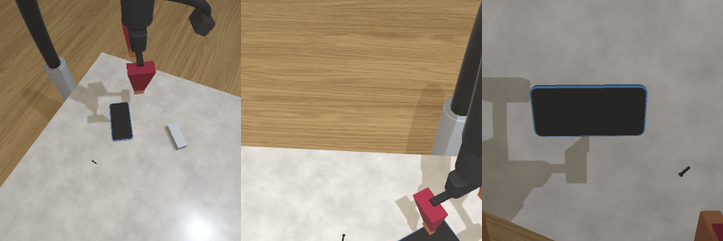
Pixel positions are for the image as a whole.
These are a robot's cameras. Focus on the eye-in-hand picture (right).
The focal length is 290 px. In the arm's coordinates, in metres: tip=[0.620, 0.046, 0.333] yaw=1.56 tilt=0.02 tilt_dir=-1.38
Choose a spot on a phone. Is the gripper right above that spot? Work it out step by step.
Phone: pixel (589, 110)
Spot straight below the gripper: (597, 72)
Gap right in the picture ≈ -0.010 m
Gap up in the picture ≈ -0.045 m
Picture right, in the arm's axes = (cos(yaw), sin(yaw)) = (cos(1.56), sin(1.56)) = (0.011, 1.000)
Picture up, in the arm's axes = (-sin(yaw), cos(yaw)) = (-1.000, 0.011)
Move = gap right · picture right + gap up · picture up = -0.010 · (0.011, 1.000) + (-0.045) · (-1.000, 0.011) = (0.045, -0.010) m
Target = tip + move = (0.620, 0.046) + (0.045, -0.010) = (0.665, 0.036) m
Distance to move = √(0.045² + (-0.010)²) = 0.046 m
Lined up (within 0.02 m)? 0.046 ≥ 0.02, so no
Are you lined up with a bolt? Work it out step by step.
Bolt: pixel (684, 171)
Spot straight below the gripper: (597, 72)
Gap right in the picture ≈ 0.124 m
Gap up in the picture ≈ -0.141 m
Picture right, in the arm's axes = (cos(yaw), sin(yaw)) = (cos(1.56), sin(1.56)) = (0.011, 1.000)
Picture up, in the arm's axes = (-sin(yaw), cos(yaw)) = (-1.000, 0.011)
Move = gap right · picture right + gap up · picture up = 0.124 · (0.011, 1.000) + (-0.141) · (-1.000, 0.011) = (0.142, 0.122) m
Target = tip + move = (0.620, 0.046) + (0.142, 0.122) = (0.762, 0.168) m
Distance to move = √(0.142² + 0.122²) = 0.187 m
Lined up (within 0.02 m)? 0.187 ≥ 0.02, so no
